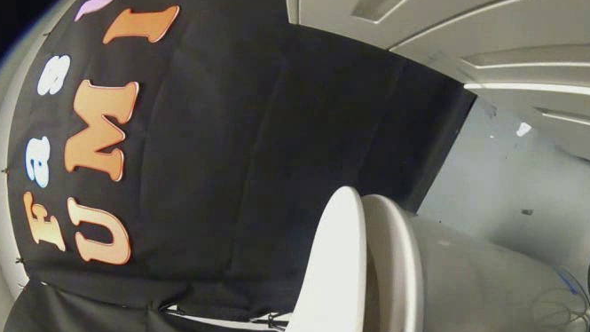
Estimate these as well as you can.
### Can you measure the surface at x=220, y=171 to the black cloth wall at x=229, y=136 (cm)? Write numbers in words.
Fifteen centimetres.

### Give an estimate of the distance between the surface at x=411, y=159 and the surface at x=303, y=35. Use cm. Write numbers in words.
Sixty-seven centimetres.

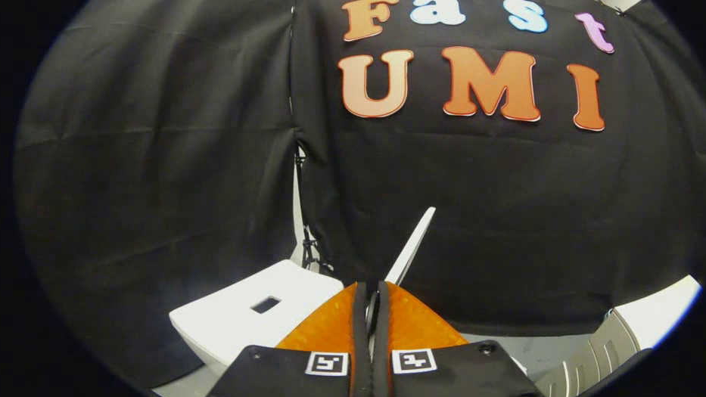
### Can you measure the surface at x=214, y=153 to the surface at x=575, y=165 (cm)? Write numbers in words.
One hundred thirty-eight centimetres.

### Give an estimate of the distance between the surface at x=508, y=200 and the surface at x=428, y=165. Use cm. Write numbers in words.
Thirty-six centimetres.

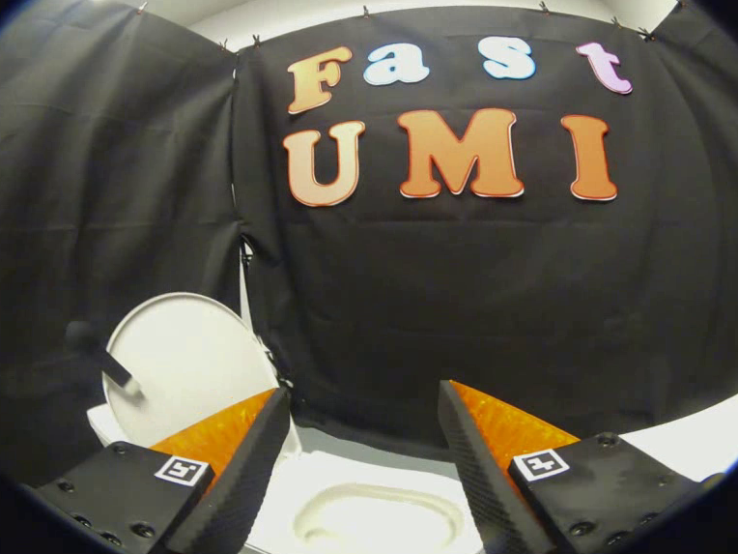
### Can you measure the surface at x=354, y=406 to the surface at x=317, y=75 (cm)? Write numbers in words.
One hundred fifty-nine centimetres.

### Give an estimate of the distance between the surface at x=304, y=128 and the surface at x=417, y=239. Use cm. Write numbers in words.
Sixty-five centimetres.

